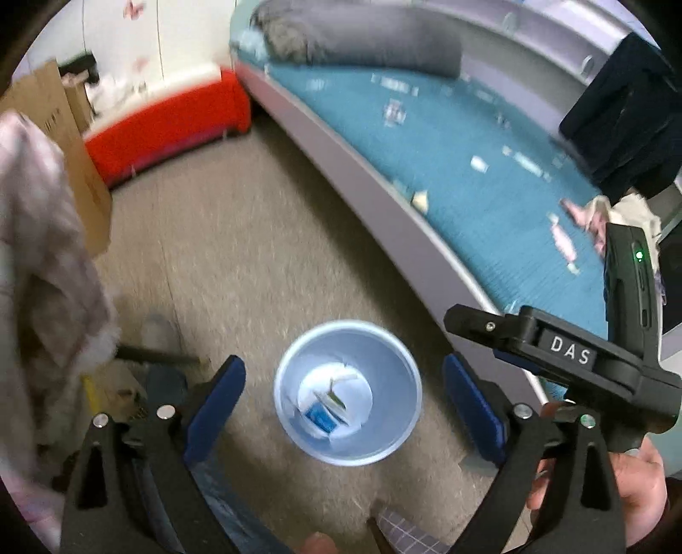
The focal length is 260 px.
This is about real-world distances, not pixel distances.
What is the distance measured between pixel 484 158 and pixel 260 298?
707mm

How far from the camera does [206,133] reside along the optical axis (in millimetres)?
955

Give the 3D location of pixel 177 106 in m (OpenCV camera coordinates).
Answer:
(-0.705, -0.759, 0.750)

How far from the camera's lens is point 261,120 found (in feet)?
3.884

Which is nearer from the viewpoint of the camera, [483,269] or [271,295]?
[483,269]

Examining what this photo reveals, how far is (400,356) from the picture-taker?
449 millimetres

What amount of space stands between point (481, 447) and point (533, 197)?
620 mm

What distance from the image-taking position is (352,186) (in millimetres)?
536

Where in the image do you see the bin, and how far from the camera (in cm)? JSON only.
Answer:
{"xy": [348, 392], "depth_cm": 62.8}

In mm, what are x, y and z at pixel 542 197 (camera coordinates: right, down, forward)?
(492, -218, 482)

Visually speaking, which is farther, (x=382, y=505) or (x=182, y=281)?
(x=182, y=281)

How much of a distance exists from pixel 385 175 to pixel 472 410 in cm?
43.1

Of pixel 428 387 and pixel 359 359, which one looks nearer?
pixel 359 359

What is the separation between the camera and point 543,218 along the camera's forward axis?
1.426ft

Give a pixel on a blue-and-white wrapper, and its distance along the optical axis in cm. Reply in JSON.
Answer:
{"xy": [322, 416], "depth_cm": 56.5}

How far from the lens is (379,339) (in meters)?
0.459

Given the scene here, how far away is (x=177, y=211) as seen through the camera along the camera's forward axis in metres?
0.843

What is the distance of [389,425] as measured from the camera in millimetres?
479

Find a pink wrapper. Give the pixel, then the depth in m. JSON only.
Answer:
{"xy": [565, 243], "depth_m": 0.410}

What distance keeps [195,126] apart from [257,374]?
1.083 m

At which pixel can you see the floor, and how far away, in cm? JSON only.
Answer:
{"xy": [239, 256], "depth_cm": 78.7}

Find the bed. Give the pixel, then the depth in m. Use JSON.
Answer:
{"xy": [490, 171], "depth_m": 0.481}
